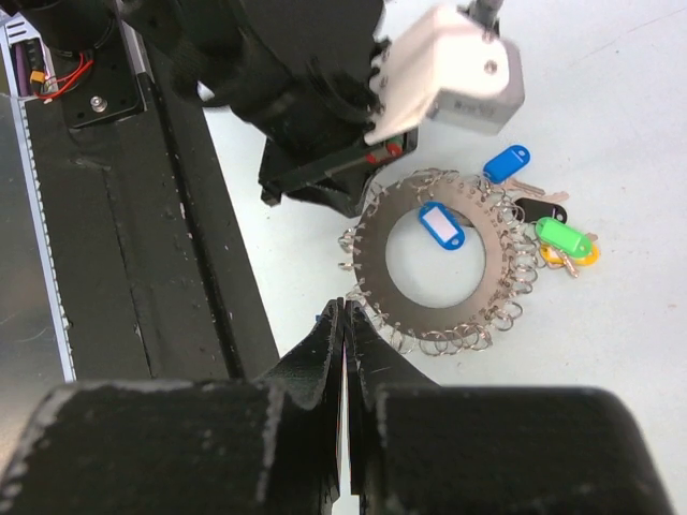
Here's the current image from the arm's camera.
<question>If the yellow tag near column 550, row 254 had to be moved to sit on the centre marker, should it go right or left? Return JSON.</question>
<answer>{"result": "left"}</answer>
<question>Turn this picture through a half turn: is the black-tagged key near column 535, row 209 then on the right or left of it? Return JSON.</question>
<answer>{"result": "left"}</answer>
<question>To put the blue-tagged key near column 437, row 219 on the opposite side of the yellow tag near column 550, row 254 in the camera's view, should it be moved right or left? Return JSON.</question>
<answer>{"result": "right"}</answer>
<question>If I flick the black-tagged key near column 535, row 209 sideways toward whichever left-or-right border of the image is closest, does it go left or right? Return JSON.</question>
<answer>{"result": "right"}</answer>
